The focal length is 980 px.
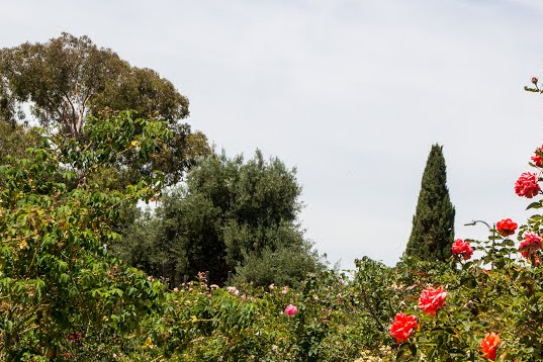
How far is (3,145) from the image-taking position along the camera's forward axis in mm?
33076

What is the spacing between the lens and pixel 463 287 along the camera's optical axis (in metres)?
5.82

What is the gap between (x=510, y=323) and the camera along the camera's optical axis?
17.9 ft

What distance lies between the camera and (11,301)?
22.2 ft

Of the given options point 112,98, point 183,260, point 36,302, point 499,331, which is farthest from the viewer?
point 112,98

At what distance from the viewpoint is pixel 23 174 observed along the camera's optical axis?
25.8ft

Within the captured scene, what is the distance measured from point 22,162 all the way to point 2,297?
1.43 meters

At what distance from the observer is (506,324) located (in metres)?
5.48

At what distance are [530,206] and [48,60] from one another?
34.5 m

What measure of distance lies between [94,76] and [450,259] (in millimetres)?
32614

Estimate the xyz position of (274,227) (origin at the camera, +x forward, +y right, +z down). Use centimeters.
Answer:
(3107, 9, 146)

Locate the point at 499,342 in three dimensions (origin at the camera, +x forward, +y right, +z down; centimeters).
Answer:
(521, 122, 86)

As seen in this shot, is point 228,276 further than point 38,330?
Yes

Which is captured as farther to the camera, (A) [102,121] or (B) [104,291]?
(A) [102,121]

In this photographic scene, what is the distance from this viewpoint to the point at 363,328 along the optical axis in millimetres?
15322

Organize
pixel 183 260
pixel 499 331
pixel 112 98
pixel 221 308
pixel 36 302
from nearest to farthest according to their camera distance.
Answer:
pixel 499 331 → pixel 36 302 → pixel 221 308 → pixel 183 260 → pixel 112 98

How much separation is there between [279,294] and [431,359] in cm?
1235

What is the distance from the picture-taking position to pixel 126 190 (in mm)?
7991

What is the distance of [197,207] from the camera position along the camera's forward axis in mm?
31507

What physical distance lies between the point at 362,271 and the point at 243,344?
2733 millimetres

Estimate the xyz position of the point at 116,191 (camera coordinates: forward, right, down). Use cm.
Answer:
(761, -120, 8)

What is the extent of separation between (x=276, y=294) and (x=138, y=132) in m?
9.80

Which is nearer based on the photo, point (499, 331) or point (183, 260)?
point (499, 331)
